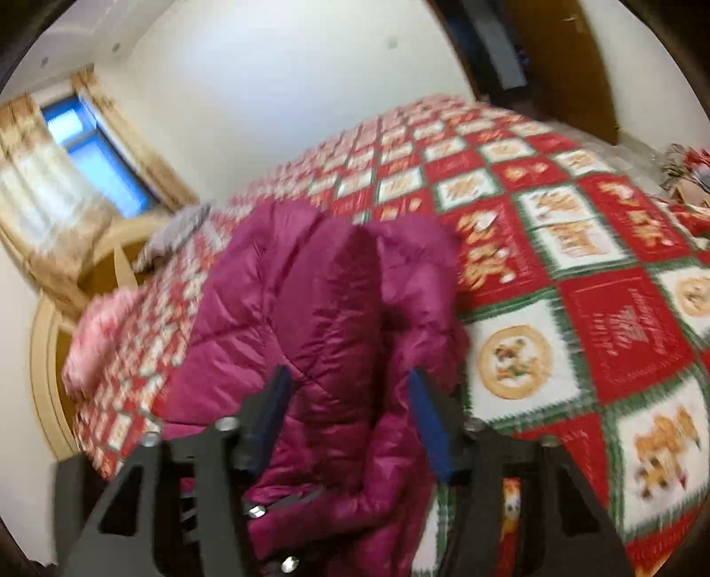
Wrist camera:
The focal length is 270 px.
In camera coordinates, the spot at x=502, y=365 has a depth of 15.4 cm.
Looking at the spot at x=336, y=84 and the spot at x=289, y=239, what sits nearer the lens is the spot at x=289, y=239.
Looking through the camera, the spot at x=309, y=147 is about 191.6 cm away.
